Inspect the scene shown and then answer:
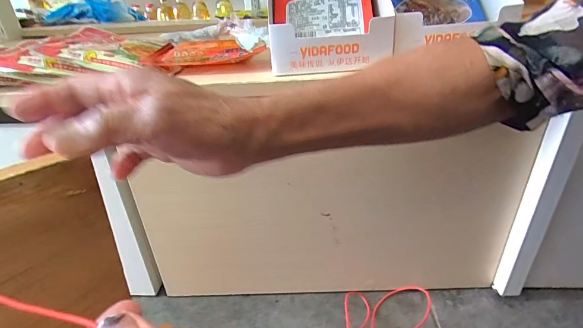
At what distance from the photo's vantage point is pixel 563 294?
467 millimetres

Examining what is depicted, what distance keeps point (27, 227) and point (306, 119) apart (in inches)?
6.58

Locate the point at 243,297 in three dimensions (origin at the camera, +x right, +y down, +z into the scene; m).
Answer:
(-0.071, 0.199, 0.493)

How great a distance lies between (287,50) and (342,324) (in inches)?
14.08

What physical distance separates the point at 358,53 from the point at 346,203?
0.184 meters

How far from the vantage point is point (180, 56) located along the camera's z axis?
402mm

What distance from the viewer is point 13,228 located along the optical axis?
0.171 meters

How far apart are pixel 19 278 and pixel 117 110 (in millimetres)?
104

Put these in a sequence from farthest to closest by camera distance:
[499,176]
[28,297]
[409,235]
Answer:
[409,235]
[499,176]
[28,297]

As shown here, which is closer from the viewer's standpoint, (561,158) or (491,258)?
(561,158)

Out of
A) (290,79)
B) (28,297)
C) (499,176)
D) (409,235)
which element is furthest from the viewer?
(409,235)

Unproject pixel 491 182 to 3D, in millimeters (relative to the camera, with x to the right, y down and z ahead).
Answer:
(247, 22, 407)

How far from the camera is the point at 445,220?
0.434m

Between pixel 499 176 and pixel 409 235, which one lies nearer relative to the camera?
pixel 499 176

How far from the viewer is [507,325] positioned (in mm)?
434

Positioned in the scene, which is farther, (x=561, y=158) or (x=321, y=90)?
(x=561, y=158)

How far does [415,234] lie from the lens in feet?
1.455

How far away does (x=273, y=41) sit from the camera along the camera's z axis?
1.030 feet

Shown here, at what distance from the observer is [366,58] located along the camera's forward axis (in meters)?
0.326

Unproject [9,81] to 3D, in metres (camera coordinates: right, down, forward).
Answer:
(-0.306, -0.090, 0.357)

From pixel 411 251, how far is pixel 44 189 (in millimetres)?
420

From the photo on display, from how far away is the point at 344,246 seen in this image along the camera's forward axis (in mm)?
445
